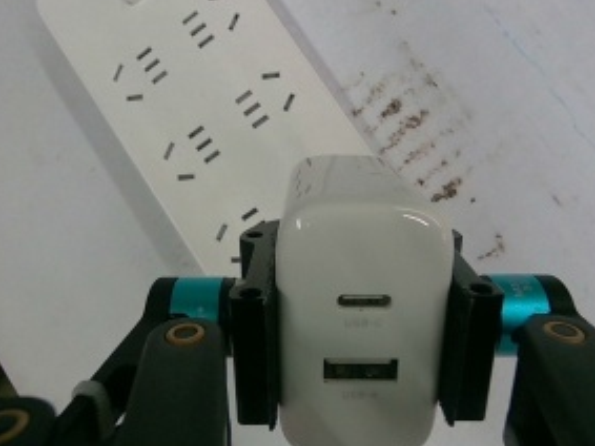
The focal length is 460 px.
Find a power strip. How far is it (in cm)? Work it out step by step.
Location: (211, 93)
Endpoints: (121, 141), (288, 31)
Size in the image = √((288 − 121)² + (141 − 31)²) = 200 px
Real size ≈ 8.5 cm
Distance from the camera = focal length × real size / size in the image = 460 × 8.5 / 200 = 19.6 cm
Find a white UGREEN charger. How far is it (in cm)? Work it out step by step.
Location: (364, 236)
Endpoints: (280, 306), (444, 306)
Size in the image = 444 − 280 = 164 px
Real size ≈ 3.0 cm
Distance from the camera = focal length × real size / size in the image = 460 × 3.0 / 164 = 8.4 cm
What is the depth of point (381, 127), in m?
0.210
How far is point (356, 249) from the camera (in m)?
0.080
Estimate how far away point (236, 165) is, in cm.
19.1
